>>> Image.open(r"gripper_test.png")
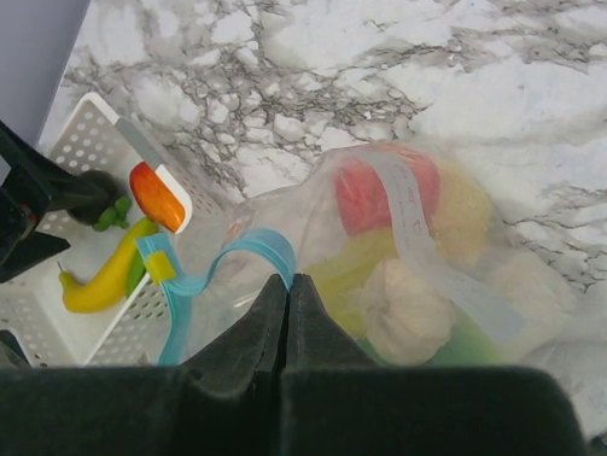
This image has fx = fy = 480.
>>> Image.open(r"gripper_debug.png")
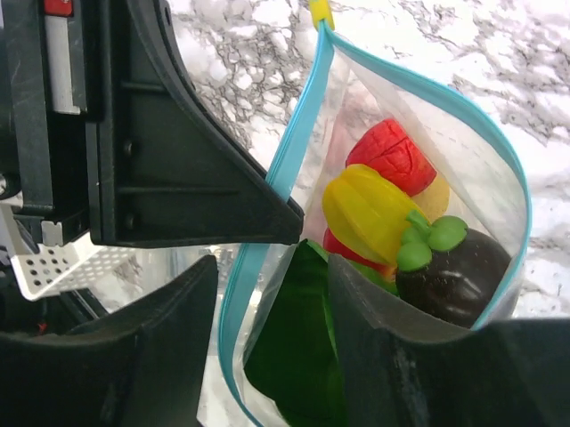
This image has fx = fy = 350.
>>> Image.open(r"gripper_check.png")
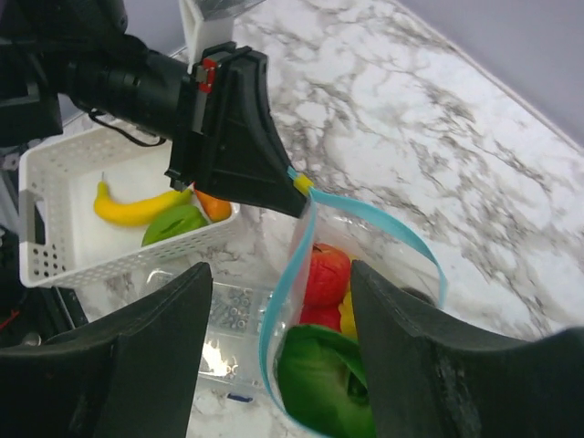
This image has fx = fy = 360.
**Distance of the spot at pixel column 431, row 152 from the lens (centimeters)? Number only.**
52.7

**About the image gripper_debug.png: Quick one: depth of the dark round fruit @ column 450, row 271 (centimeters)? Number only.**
18.1

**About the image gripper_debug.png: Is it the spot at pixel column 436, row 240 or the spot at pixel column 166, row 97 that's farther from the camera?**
spot at pixel column 436, row 240

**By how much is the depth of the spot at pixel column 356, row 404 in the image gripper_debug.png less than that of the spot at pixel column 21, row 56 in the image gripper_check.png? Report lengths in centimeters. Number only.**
11.5

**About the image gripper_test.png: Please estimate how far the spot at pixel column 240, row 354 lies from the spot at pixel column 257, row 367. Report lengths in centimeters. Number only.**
0.8

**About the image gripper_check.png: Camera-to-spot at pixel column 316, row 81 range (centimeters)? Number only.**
59.6

